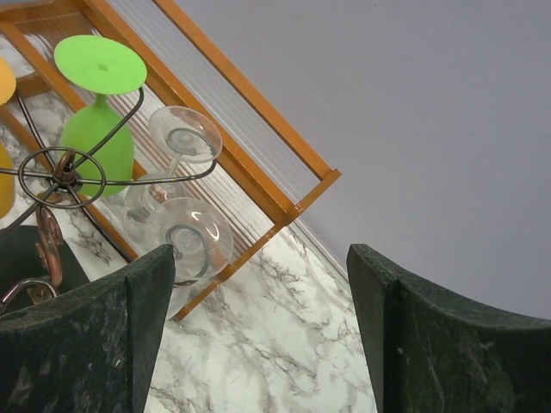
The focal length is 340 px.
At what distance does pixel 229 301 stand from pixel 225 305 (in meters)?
0.010

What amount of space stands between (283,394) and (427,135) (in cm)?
47.9

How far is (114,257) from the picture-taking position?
547mm

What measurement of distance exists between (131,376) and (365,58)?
51.7 centimetres

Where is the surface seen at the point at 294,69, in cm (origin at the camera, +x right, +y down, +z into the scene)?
(3.1, -24.0, 58.5)

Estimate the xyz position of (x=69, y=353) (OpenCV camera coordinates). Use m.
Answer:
(-0.044, 0.031, 0.071)

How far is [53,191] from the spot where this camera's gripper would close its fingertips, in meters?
0.191

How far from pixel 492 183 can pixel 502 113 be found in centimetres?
10.2

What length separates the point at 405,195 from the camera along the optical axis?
57.6 centimetres

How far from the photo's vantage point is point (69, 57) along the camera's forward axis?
29.0 cm

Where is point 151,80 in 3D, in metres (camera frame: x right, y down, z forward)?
(-0.144, -0.147, 0.387)

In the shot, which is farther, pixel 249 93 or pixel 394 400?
pixel 249 93

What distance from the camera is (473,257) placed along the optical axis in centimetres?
55.7

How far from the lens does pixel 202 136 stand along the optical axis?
323 mm

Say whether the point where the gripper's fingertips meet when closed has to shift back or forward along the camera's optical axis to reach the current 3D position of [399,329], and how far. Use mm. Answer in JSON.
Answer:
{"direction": "back", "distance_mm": 58}

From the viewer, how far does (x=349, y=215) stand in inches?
26.56

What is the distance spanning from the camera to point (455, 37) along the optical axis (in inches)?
16.52

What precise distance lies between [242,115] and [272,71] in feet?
0.783

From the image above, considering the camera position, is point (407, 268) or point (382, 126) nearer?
point (382, 126)

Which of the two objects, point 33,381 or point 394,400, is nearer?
point 33,381

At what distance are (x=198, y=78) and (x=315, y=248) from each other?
44.1cm

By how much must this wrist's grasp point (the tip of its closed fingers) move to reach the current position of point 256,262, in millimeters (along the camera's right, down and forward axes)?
(-34, 88, 511)

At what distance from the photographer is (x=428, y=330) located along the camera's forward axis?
2.93 inches

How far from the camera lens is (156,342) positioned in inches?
4.87

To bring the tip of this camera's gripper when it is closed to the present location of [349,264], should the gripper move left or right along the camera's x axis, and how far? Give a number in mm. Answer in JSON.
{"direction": "right", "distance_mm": 39}

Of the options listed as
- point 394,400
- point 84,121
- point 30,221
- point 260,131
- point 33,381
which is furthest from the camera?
point 30,221

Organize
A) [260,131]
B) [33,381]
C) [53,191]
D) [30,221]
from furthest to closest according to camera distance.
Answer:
[30,221]
[260,131]
[53,191]
[33,381]
